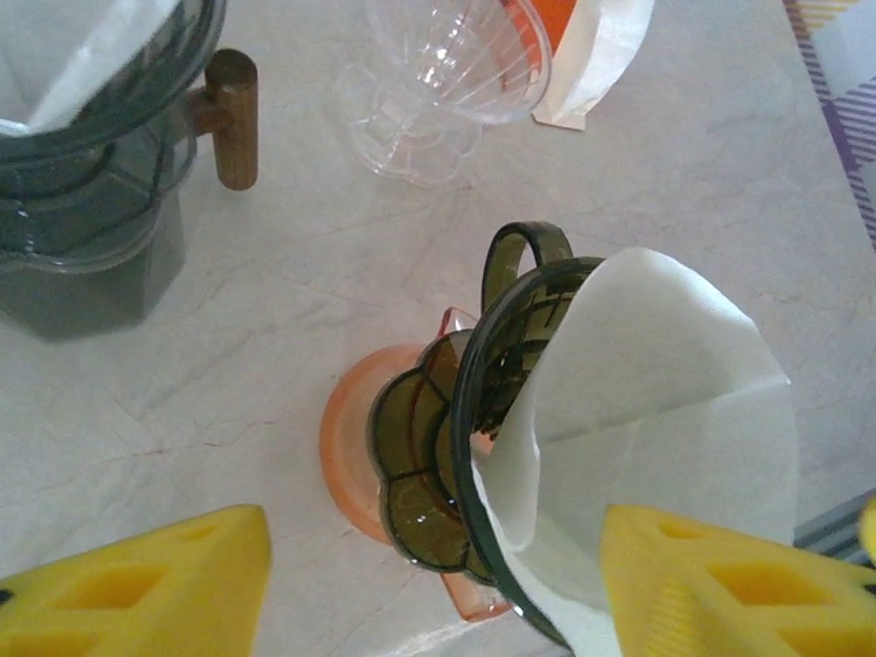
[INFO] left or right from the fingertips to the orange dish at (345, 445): left
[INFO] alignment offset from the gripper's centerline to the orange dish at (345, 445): left 0.044 m, then down 0.101 m
